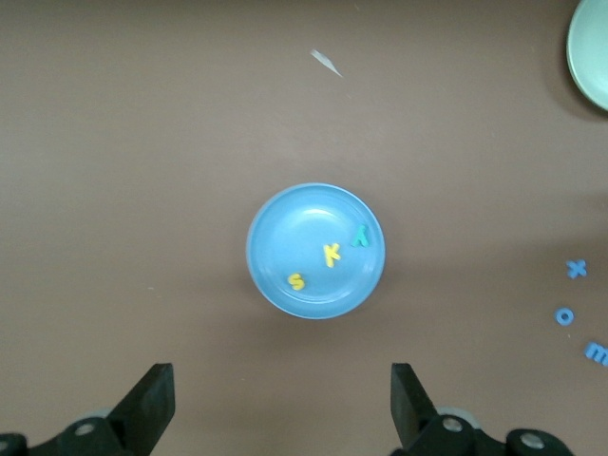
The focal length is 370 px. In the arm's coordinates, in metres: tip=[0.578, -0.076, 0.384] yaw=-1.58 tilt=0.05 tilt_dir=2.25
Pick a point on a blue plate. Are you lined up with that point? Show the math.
Blue plate: at (315, 239)
Spot straight below the gripper: (310, 242)
Gap right in the picture ≈ 0.008 m
Gap up in the picture ≈ 0.004 m
Picture right, in the arm's axes = (cos(yaw), sin(yaw)) = (cos(-1.58), sin(-1.58)) = (-0.009, -1.000)
Picture up, in the arm's axes = (-sin(yaw), cos(yaw)) = (1.000, -0.009)
Move = gap right * picture right + gap up * picture up = 0.008 * (-0.009, -1.000) + 0.004 * (1.000, -0.009) = (0.004, -0.008) m
Target = tip + move = (0.578, -0.076) + (0.004, -0.008) = (0.582, -0.084) m
Distance to move = sqrt(0.004^2 + (-0.008)^2) = 0.009 m
Lined up (within 0.02 m)? 0.009 < 0.02, so yes
